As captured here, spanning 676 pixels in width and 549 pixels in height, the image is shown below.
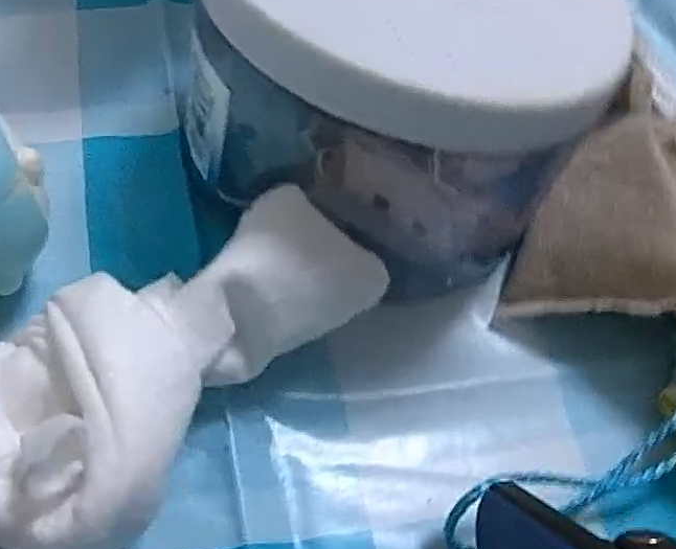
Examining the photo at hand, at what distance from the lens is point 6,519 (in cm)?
11.1

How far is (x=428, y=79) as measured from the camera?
0.436ft

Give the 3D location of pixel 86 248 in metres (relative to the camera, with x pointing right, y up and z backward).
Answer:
(-0.059, 0.006, -0.178)

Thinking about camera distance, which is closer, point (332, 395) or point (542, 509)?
point (542, 509)

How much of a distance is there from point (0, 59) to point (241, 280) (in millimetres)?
118

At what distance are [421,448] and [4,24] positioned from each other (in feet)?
0.564

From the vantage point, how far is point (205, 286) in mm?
146

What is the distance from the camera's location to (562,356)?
0.628 feet

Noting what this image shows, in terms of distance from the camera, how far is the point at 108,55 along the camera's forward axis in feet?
0.702

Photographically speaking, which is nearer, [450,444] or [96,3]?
[450,444]

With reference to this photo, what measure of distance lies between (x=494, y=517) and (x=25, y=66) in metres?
0.173

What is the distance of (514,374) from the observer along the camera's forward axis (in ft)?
0.608

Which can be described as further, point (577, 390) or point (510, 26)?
point (577, 390)

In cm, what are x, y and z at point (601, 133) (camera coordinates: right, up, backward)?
(7.3, 3.9, -20.4)

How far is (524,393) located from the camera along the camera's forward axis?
0.601ft

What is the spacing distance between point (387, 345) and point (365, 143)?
0.054 m

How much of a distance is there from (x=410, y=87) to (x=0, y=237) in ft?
0.268

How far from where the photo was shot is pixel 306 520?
0.155 m

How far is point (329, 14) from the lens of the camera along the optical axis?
137 millimetres

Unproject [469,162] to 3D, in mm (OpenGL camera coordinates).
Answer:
(26, 22, -151)

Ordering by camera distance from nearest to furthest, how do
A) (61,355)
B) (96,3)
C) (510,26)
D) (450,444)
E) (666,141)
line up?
(61,355), (510,26), (450,444), (666,141), (96,3)

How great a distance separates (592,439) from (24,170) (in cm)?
14.3

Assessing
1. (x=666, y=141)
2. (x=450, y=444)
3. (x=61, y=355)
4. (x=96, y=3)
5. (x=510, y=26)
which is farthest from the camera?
(x=96, y=3)
